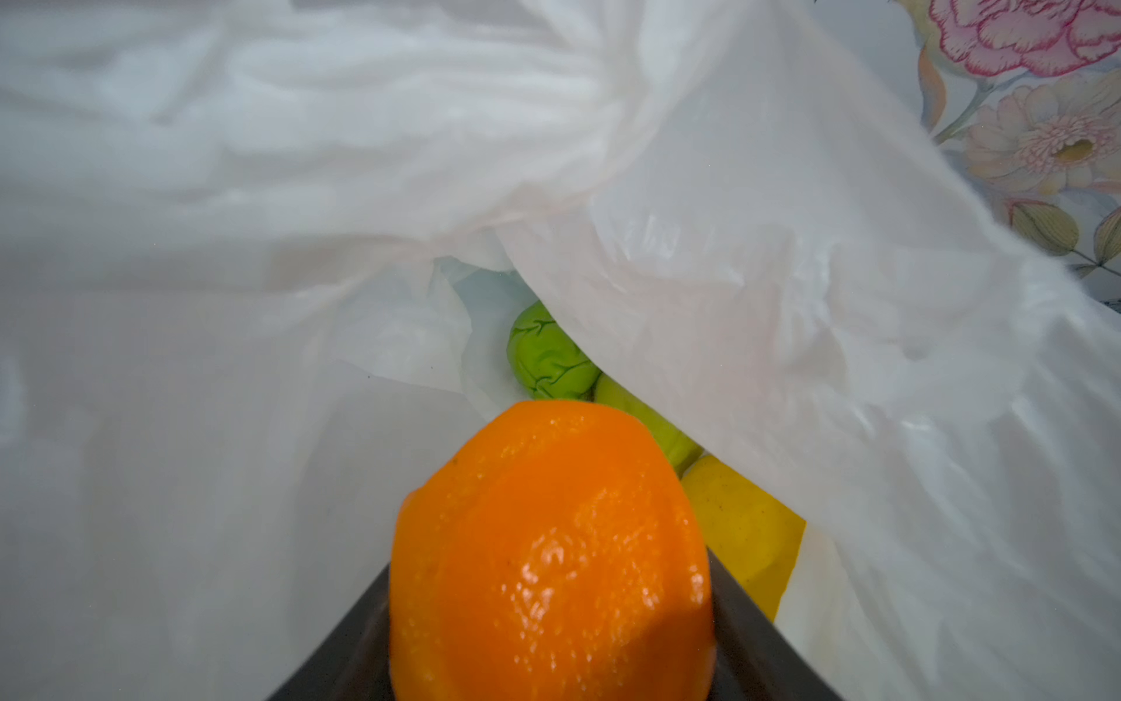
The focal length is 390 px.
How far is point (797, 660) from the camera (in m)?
0.061
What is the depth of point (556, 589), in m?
0.071
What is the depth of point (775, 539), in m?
0.157
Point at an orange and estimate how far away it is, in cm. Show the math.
Pixel: (549, 547)
Edge pixels: (393, 550), (706, 550)
Span in pixels = 706 - 393 = 313 px
True span ≈ 6.3 cm
Distance from the camera = focal length × true span / span in pixels = 390 × 6.3 / 313 = 7.8 cm
